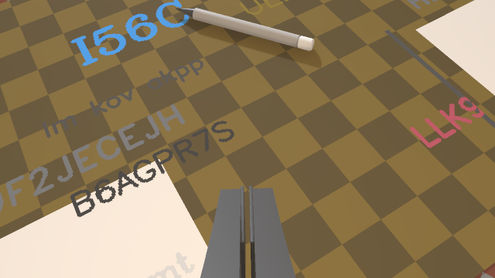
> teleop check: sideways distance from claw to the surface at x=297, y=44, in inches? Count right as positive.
1.3
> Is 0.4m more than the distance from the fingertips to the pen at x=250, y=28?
Yes
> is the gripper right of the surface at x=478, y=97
No
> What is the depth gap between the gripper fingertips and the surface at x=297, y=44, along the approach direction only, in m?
0.182
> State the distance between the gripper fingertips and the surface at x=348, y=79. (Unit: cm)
17.5
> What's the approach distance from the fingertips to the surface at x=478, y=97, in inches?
5.7
